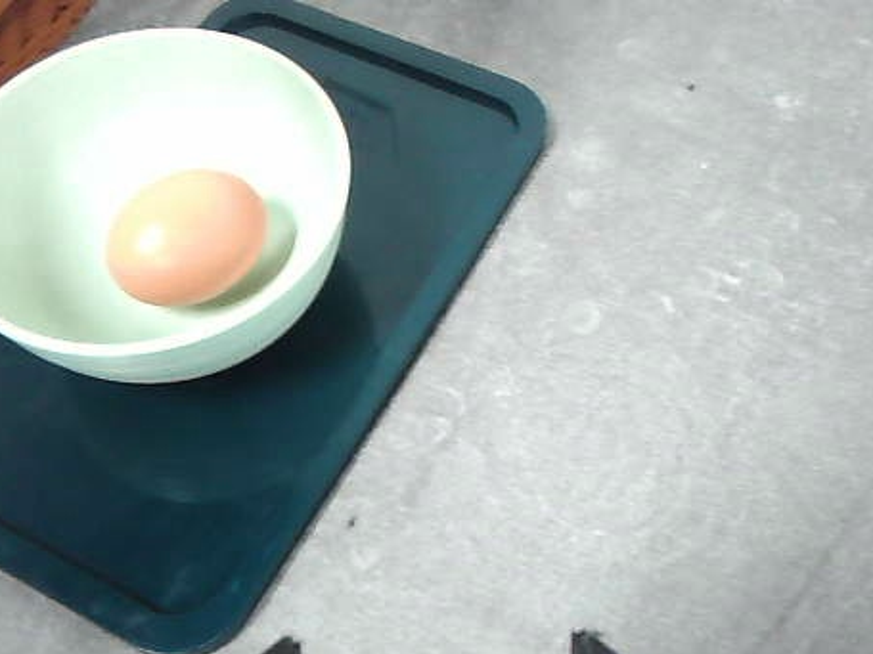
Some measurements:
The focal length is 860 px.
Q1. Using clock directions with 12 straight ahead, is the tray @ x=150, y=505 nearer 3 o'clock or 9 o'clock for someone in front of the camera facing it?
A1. 3 o'clock

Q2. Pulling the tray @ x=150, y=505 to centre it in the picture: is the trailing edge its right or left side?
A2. Left

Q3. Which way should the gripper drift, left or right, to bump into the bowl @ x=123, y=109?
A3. Left

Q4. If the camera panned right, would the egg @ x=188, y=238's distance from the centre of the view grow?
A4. Yes

